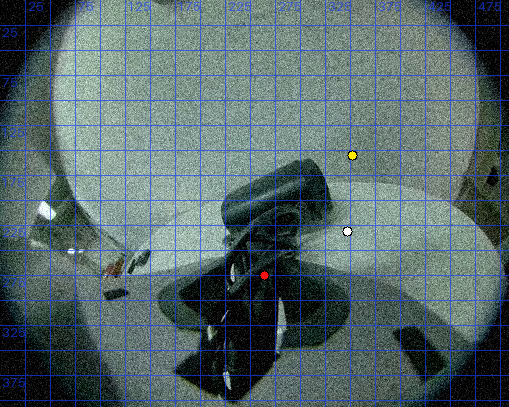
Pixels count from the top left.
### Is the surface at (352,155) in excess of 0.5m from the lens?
No.

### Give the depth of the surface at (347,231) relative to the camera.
0.117m.

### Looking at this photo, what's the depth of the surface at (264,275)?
0.089m.

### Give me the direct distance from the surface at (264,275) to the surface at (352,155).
0.309m.

